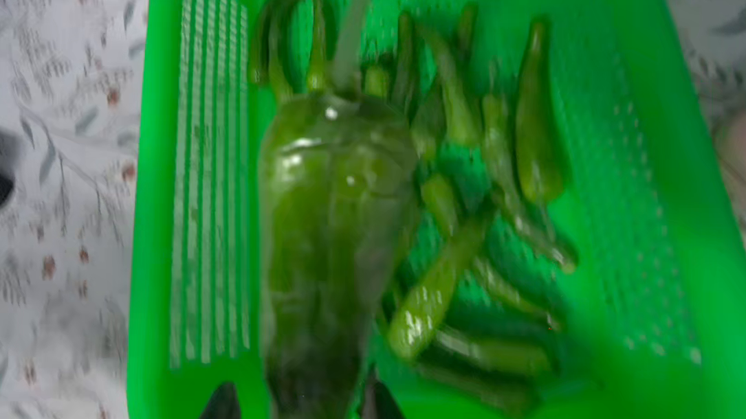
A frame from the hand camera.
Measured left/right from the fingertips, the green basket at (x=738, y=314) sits 14.6 centimeters right.
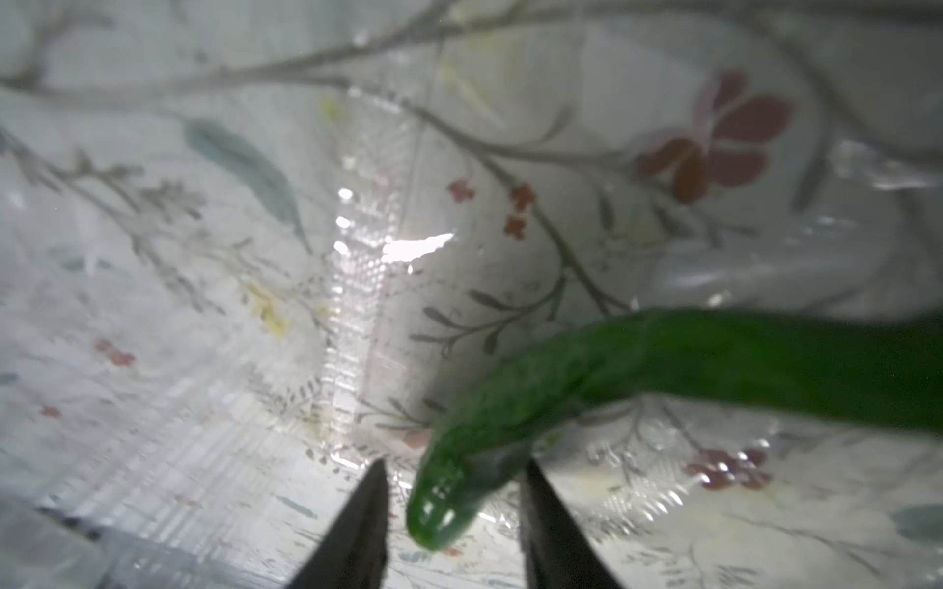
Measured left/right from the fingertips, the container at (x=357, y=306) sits 2.3 centimeters left.
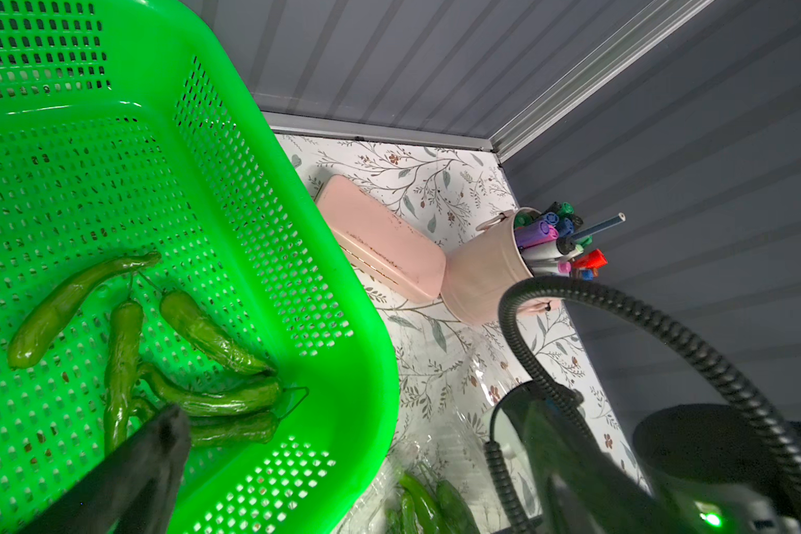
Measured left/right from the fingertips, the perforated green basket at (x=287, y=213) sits 4.8 centimeters left.
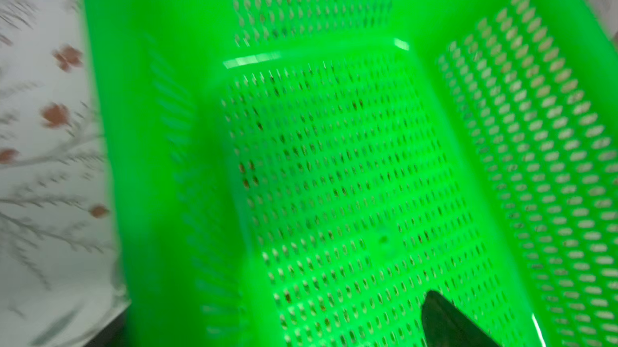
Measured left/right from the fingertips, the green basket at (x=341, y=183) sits 4.0 centimeters right.
